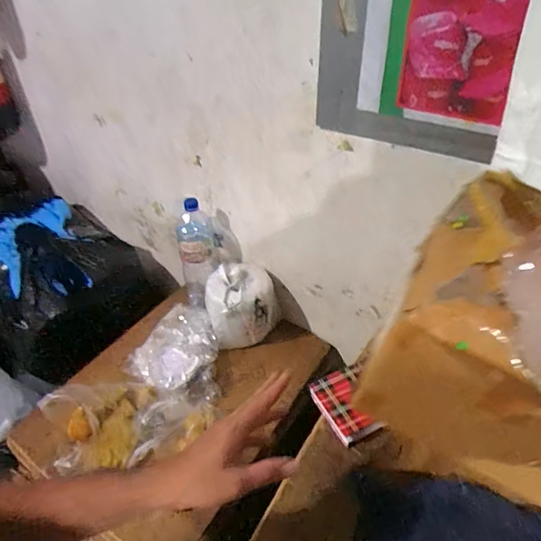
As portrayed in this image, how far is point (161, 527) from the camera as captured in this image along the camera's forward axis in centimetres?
75.6

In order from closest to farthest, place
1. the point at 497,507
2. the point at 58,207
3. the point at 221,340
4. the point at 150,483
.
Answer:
the point at 150,483
the point at 497,507
the point at 221,340
the point at 58,207

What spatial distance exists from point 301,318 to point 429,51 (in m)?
0.661

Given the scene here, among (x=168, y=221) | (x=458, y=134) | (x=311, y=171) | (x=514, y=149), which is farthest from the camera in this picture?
(x=168, y=221)

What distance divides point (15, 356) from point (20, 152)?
24.31 inches

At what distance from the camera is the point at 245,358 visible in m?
1.031

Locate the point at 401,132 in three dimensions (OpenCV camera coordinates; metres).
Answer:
(0.205, -0.217, 0.676)

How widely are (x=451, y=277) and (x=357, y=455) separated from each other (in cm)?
34.8

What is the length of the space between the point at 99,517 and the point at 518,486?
0.443 m

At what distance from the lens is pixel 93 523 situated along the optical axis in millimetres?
391

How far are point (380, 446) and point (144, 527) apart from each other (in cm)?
44.1

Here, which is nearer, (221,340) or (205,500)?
(205,500)

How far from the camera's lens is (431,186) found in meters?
0.722

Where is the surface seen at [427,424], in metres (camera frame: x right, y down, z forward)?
(0.178, 0.175, 0.490)

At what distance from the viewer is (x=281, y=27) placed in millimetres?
723

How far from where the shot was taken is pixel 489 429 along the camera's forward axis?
452 millimetres

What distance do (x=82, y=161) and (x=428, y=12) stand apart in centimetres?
104.0

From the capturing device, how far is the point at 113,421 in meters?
0.848

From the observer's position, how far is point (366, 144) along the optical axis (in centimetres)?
71.9

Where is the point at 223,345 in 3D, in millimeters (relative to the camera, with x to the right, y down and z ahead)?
(-112, 180, 1035)

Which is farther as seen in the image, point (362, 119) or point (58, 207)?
point (58, 207)

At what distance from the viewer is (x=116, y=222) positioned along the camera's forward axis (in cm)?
132.3

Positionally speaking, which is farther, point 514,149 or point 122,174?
point 122,174
